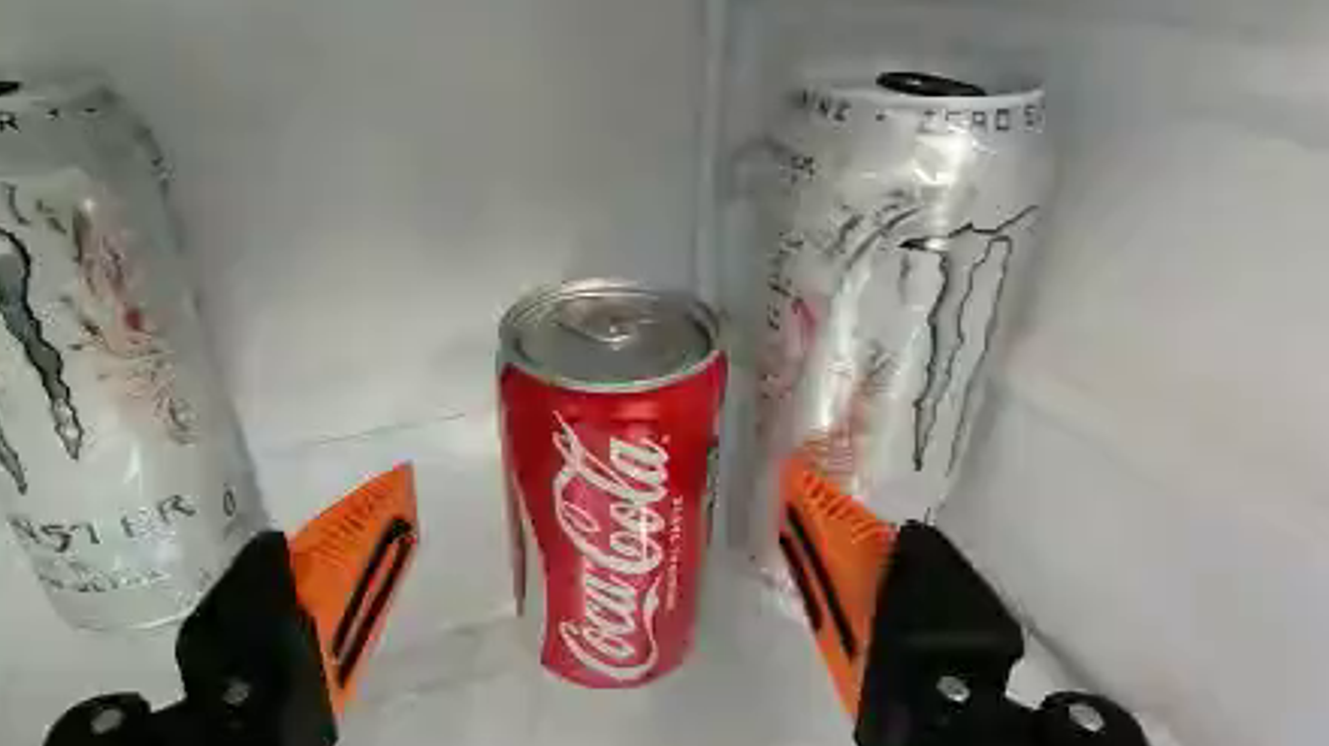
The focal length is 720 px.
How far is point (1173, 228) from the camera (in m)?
0.158
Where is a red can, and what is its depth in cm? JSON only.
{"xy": [653, 505], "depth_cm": 16.8}
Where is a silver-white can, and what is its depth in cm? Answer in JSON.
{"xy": [67, 342], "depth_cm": 17.2}
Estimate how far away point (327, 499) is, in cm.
33.6
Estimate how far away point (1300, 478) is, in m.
0.144
